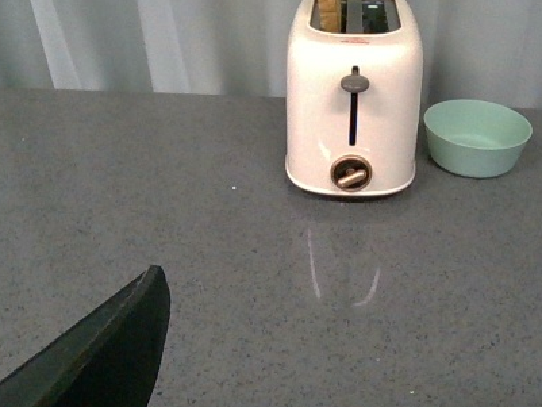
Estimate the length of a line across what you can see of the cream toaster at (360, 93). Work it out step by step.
Physical span: about 12.1 cm
Opposite edges: (286, 92), (419, 94)
Apparent span = sqrt((419 - 286)^2 + (94 - 92)^2) = 133 px
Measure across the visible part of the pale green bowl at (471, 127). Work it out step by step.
Physical span: about 11.2 cm
Opposite edges: (427, 139), (529, 139)
Apparent span = 529 - 427 = 102 px
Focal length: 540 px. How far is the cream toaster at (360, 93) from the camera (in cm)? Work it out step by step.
Distance from the camera = focal length * physical span / apparent span = 540 * 12.1 / 133 = 49.1 cm
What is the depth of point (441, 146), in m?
0.588
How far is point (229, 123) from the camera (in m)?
0.709
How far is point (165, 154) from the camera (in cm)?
63.4
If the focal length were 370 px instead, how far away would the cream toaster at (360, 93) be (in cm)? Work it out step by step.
Distance from the camera = focal length * physical span / apparent span = 370 * 12.1 / 133 = 33.7 cm
